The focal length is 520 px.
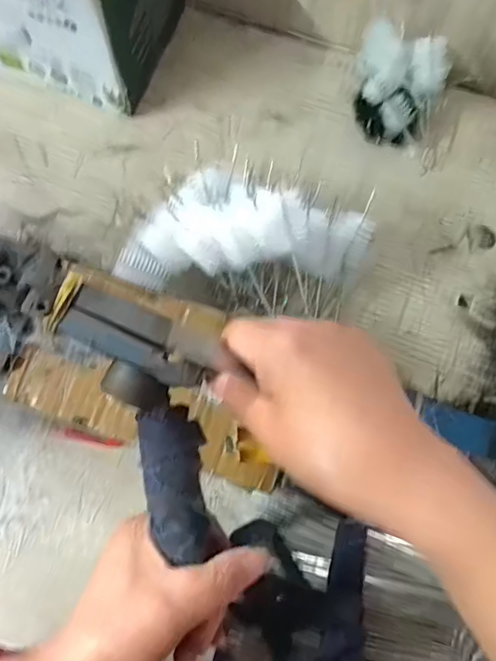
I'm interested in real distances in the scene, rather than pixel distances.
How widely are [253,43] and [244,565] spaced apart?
489 mm

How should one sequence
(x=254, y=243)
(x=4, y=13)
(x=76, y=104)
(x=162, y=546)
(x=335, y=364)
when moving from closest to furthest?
(x=335, y=364)
(x=162, y=546)
(x=254, y=243)
(x=4, y=13)
(x=76, y=104)

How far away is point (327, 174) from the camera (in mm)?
474

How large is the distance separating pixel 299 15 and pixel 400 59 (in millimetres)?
129

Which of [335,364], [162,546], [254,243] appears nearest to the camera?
[335,364]

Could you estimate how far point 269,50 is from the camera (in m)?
0.524

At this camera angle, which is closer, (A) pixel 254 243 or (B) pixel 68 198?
(A) pixel 254 243

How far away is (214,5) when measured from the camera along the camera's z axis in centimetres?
52.7

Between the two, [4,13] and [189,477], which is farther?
[4,13]

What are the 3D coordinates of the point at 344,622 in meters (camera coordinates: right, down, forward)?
(0.062, 0.190, 0.338)

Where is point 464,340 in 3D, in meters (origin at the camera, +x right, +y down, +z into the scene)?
(0.185, 0.008, 0.449)

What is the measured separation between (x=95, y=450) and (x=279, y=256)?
21.6cm

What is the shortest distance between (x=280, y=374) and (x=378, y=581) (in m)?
0.199

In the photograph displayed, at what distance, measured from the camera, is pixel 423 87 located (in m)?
0.456

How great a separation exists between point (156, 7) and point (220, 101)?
9.7 cm

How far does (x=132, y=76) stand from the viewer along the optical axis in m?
0.466

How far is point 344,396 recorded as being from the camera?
21.9 centimetres

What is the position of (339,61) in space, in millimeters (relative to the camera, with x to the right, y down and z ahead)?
(91, -267, 516)

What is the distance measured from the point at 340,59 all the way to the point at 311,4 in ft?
0.184

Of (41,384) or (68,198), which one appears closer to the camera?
(41,384)

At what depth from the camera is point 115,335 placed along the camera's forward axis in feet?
0.944

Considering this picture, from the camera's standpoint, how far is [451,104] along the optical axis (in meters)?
0.507

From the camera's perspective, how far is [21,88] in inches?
19.42
